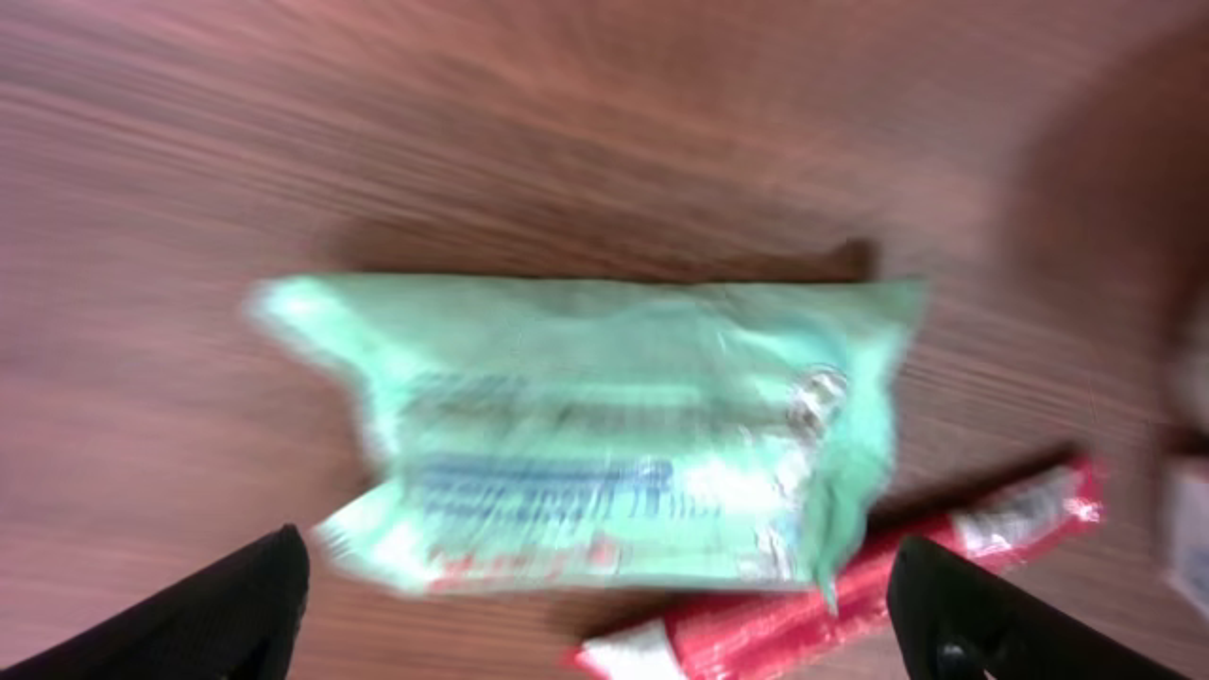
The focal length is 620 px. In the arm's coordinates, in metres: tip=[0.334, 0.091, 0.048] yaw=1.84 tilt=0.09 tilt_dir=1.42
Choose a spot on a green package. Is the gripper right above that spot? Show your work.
Green package: at (628, 433)
Spot straight below the gripper: (582, 411)
Offset right in the picture ≈ 0.010 m
Offset up in the picture ≈ -0.005 m
Picture right, in the arm's axes = (cos(yaw), sin(yaw)) = (cos(1.84), sin(1.84)) = (-0.266, 0.964)
Picture up, in the arm's axes = (-sin(yaw), cos(yaw)) = (-0.964, -0.266)
Move = offset right × picture right + offset up × picture up = 0.010 × (-0.266, 0.964) + (-0.005) × (-0.964, -0.266) = (0.002, 0.011) m
Target = tip + move = (0.334, 0.091) + (0.002, 0.011) = (0.336, 0.102) m
Distance to move = √(0.002² + 0.011²) = 0.011 m
Lined up (within 0.02 m)? 0.011 < 0.02, so yes
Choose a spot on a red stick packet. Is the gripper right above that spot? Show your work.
Red stick packet: at (737, 635)
Spot straight below the gripper: (582, 411)
Offset right in the picture ≈ 0.046 m
Offset up in the picture ≈ -0.085 m
Picture right, in the arm's axes = (cos(yaw), sin(yaw)) = (cos(1.84), sin(1.84)) = (-0.266, 0.964)
Picture up, in the arm's axes = (-sin(yaw), cos(yaw)) = (-0.964, -0.266)
Move = offset right × picture right + offset up × picture up = 0.046 × (-0.266, 0.964) + (-0.085) × (-0.964, -0.266) = (0.070, 0.067) m
Target = tip + move = (0.334, 0.091) + (0.070, 0.067) = (0.404, 0.158) m
Distance to move = √(0.070² + 0.067²) = 0.097 m
Lined up (within 0.02 m)? 0.097 ≥ 0.02, so no
